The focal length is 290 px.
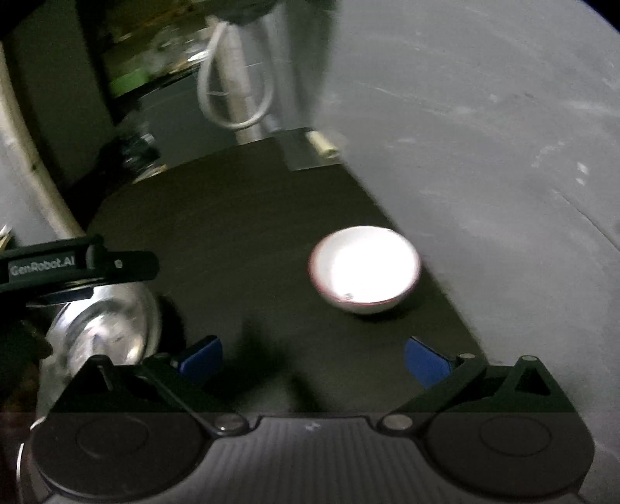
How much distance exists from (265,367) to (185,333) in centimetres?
9.2

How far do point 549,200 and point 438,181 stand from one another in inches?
4.40

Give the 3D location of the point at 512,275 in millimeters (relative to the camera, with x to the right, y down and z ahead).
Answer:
(135, 5, 163)

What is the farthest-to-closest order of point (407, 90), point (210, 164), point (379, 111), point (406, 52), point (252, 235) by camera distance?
point (210, 164) → point (252, 235) → point (379, 111) → point (407, 90) → point (406, 52)

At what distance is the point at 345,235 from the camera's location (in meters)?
0.27

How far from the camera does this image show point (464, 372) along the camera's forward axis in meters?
0.08

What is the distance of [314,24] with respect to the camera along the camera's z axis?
1.029 feet

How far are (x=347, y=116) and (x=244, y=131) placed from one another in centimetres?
52.2

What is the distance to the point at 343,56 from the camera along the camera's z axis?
28.4 centimetres

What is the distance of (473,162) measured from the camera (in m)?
0.17

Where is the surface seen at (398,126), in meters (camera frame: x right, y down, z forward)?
(0.081, -0.136, 0.244)

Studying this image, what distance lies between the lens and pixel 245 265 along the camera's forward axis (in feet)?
1.01

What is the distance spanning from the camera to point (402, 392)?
0.20 meters

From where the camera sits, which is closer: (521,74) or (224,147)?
(521,74)

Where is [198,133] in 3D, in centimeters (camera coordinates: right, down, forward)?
(-47.4, -55.4, 101.9)

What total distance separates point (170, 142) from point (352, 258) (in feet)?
3.61

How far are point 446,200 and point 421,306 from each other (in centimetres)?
9.6

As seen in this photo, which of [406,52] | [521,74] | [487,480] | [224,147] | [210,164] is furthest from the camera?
[224,147]

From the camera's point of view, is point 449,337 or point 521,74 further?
point 449,337

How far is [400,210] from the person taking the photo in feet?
1.00

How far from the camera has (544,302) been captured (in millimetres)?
136

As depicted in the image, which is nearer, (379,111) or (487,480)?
(487,480)

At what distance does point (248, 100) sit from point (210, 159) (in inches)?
11.63
